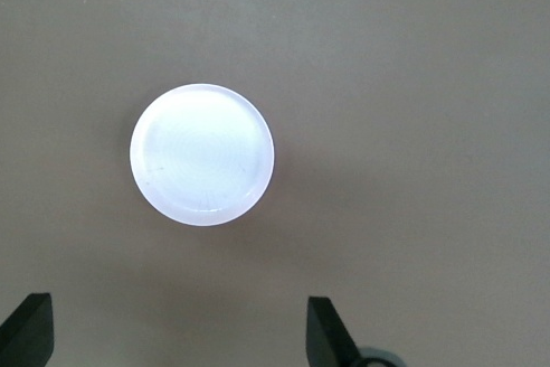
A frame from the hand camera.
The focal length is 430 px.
the empty pinkish-white plate near (201, 156) z distance from camera: 56.5 centimeters.
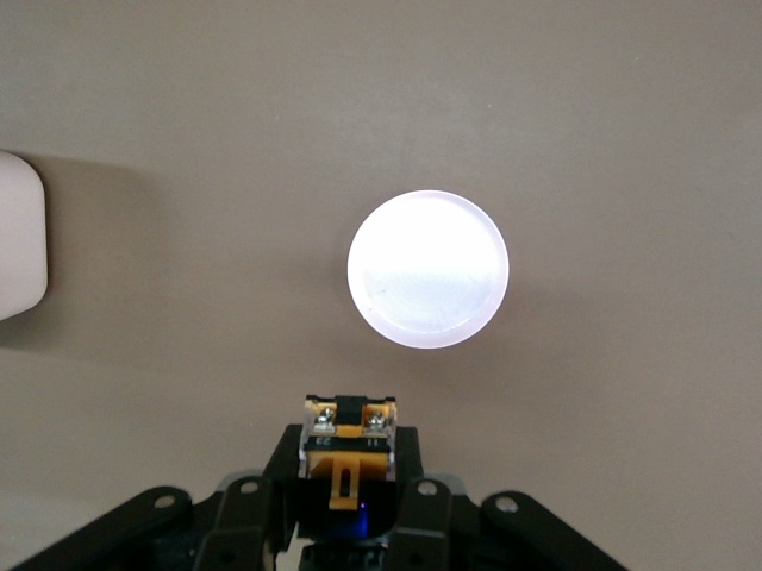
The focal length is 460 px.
the switch near (349, 432) z distance from camera: 13.8 centimeters.
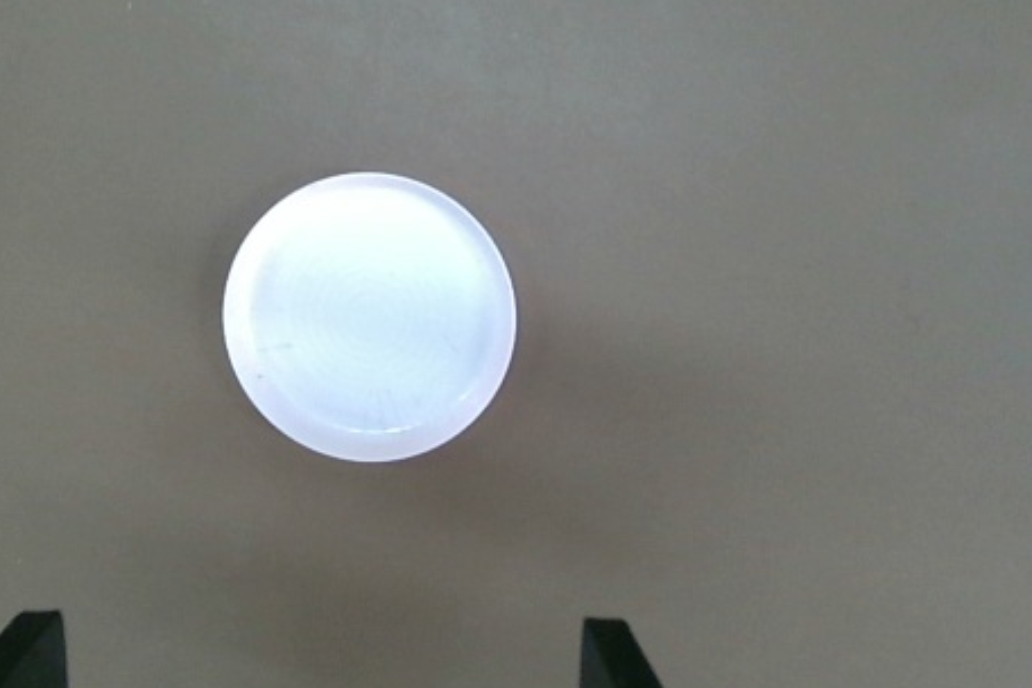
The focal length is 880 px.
the pink plate near (372, 317) z distance from camera: 56.2 centimeters.
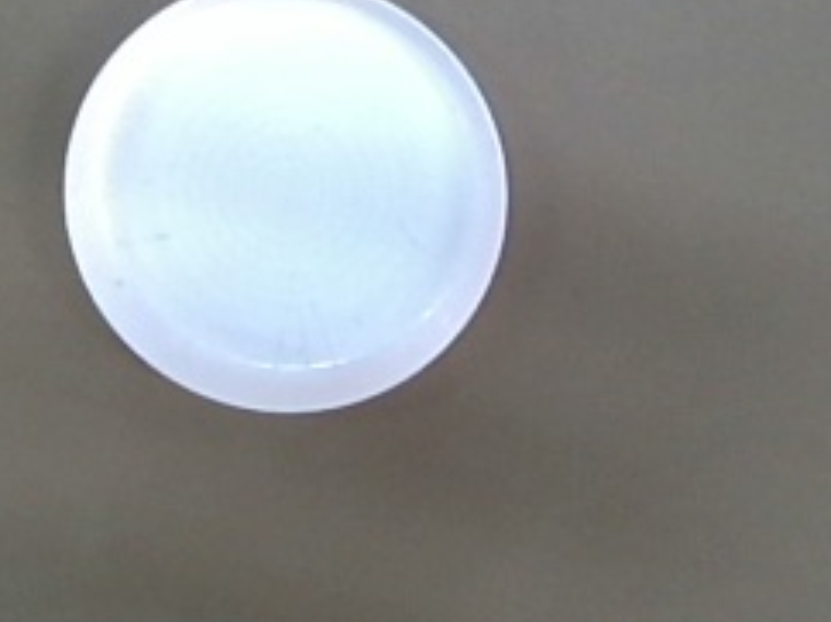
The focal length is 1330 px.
the white plate near (283, 194) z distance from camera: 56.4 centimeters.
